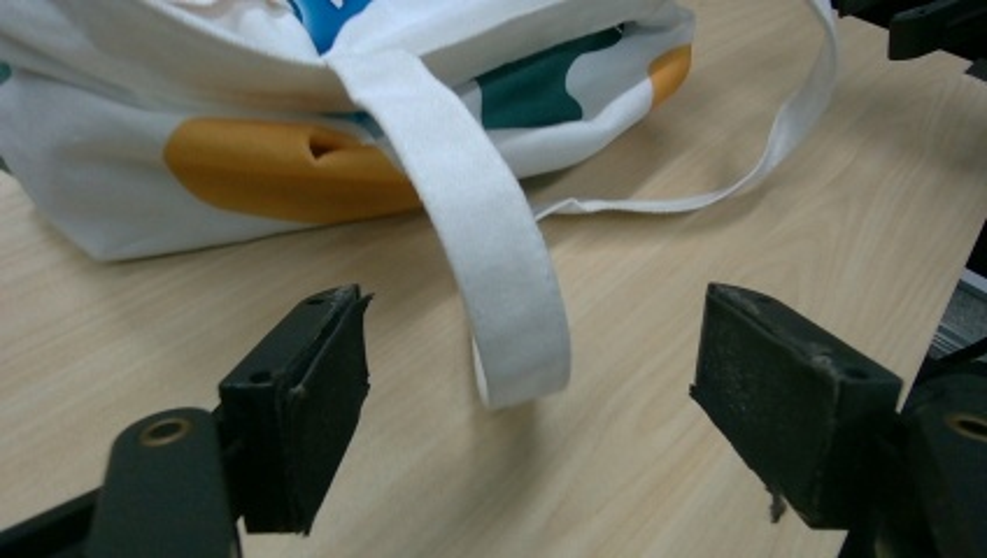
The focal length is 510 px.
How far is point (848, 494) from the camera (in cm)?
6.8
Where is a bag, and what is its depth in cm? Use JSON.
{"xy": [217, 122], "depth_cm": 15.8}
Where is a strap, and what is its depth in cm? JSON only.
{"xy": [457, 168], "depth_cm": 11.7}
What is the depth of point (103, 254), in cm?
18.3
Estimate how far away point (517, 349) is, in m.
0.119
